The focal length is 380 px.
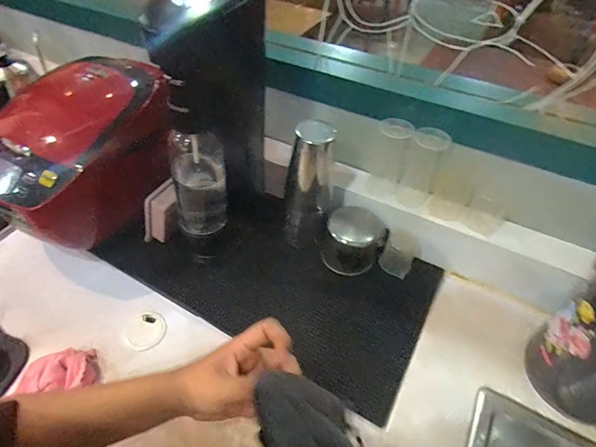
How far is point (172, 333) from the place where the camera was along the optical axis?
0.596 meters

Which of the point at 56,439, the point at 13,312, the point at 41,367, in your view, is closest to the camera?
the point at 56,439

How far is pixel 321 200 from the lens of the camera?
0.650 m

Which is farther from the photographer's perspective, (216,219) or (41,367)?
(216,219)

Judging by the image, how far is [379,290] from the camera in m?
0.700

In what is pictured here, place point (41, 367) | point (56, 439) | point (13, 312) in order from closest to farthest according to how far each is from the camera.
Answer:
point (56, 439), point (41, 367), point (13, 312)

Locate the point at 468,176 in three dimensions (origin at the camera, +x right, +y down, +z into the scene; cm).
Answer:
(25.8, -7.2, 61.4)

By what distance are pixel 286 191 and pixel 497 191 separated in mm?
327

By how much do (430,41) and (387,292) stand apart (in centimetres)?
40.7

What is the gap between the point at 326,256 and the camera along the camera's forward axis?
69.2 centimetres

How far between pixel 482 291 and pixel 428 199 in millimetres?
186

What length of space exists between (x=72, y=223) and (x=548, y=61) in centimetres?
74.5

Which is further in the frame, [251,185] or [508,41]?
[251,185]

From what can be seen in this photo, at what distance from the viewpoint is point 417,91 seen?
2.078ft

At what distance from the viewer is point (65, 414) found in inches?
13.87

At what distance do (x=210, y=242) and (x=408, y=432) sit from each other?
420 mm

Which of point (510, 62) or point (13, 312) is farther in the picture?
point (13, 312)

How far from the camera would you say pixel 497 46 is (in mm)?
546

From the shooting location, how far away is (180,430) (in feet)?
1.617

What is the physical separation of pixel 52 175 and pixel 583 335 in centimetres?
72.4

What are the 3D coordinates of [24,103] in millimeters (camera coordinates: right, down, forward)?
(-519, -227, 682)

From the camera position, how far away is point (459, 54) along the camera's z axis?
575 millimetres

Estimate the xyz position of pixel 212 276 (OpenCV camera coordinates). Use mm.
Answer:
(-162, 100, 710)
